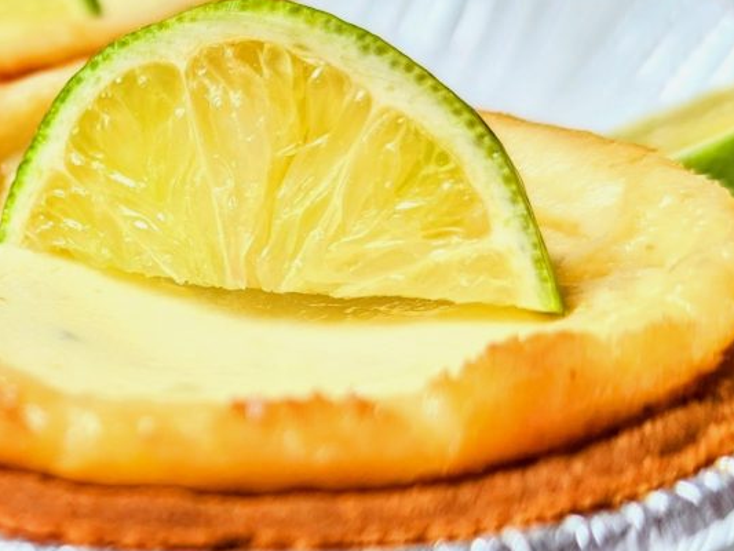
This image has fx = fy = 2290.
dist the citrus fruit at (277, 168) to the mini lime cheesecake at (219, 320)	1.6 cm
